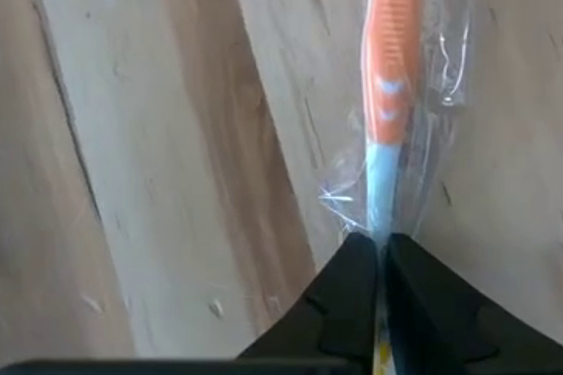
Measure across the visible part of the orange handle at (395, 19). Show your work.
Real span ~ 1.1 cm
Edges: (366, 17), (420, 21)
Span in pixels = sqrt((420 - 366)**2 + (21 - 17)**2) = 54 px
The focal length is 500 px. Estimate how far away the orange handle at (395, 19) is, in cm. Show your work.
Depth = focal length * real span / span in pixels = 500 * 1.1 / 54 = 10.2 cm
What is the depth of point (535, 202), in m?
0.102
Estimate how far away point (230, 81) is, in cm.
10.3
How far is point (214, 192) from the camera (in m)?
0.103
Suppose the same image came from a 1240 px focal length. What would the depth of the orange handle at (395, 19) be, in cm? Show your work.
Depth = focal length * real span / span in pixels = 1240 * 1.1 / 54 = 25.3 cm
